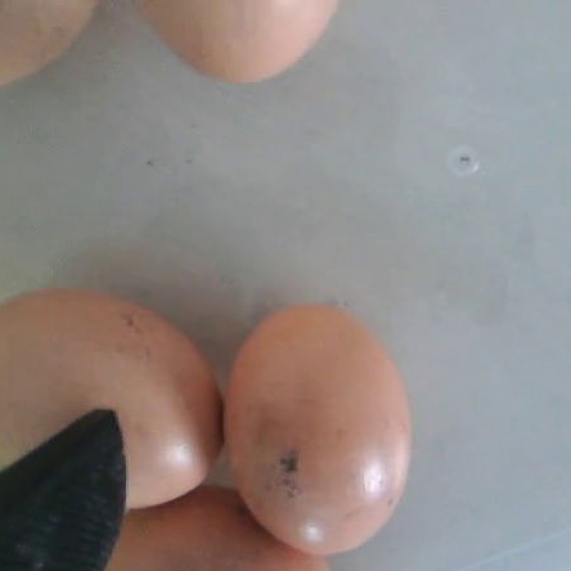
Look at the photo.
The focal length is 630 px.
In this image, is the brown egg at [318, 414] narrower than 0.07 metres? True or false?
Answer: True.
